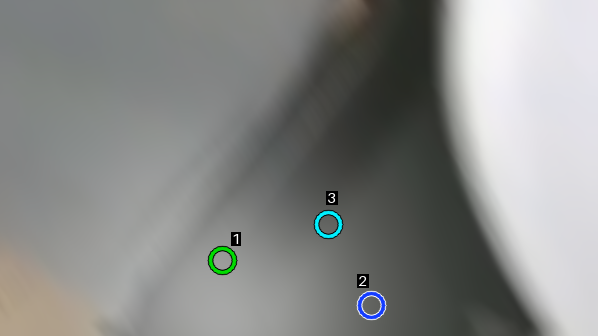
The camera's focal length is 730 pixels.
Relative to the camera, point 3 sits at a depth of 19.1 cm.
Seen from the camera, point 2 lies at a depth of 18.2 cm.
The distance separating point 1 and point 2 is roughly 4.0 cm.
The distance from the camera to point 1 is 17.2 cm.
